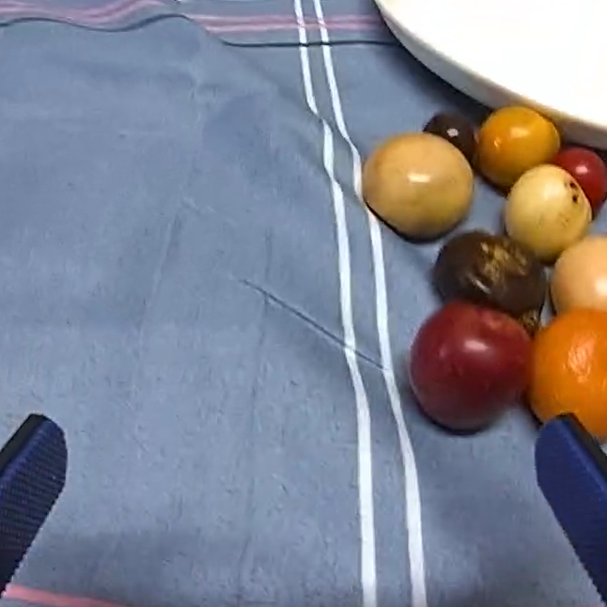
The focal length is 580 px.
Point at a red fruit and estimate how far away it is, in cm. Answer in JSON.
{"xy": [468, 358], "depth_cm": 16.0}
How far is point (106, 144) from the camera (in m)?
0.257
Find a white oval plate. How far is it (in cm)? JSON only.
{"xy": [515, 26], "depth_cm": 36.8}
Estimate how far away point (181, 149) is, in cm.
25.6
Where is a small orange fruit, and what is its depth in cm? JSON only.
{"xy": [588, 370], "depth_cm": 16.1}
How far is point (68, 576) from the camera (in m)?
0.129
